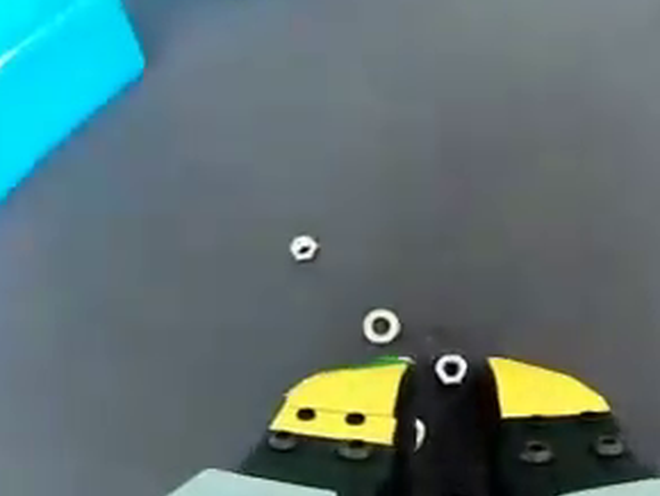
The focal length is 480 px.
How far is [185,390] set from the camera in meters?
0.15

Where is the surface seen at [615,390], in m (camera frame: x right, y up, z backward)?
(0.080, -0.046, -0.120)

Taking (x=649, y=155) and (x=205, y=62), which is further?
(x=205, y=62)

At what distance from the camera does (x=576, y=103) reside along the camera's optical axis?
0.548ft

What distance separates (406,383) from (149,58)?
209mm

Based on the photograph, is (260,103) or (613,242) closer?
(613,242)

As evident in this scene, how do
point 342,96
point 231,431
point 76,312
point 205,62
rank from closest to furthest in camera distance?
point 231,431, point 76,312, point 342,96, point 205,62

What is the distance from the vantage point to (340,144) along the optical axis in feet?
0.59

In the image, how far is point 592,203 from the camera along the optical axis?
147 millimetres

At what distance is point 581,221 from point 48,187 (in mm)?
224

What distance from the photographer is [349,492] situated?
2.83 inches

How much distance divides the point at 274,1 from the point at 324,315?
17.0 centimetres

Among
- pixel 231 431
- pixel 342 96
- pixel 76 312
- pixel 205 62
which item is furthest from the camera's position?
pixel 205 62

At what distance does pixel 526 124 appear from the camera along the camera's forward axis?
16.7cm

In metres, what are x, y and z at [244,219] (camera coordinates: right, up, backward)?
(-0.031, 0.009, -0.171)

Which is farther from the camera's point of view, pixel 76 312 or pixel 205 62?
pixel 205 62

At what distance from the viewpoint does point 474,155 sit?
16.5 centimetres

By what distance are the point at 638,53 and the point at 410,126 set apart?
0.12 m

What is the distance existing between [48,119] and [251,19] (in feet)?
0.38

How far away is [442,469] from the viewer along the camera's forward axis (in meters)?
0.12

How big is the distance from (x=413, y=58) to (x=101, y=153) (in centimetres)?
14.7

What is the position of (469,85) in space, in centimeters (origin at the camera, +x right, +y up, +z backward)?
(5.5, 6.5, -18.1)

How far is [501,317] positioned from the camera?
13.8 cm
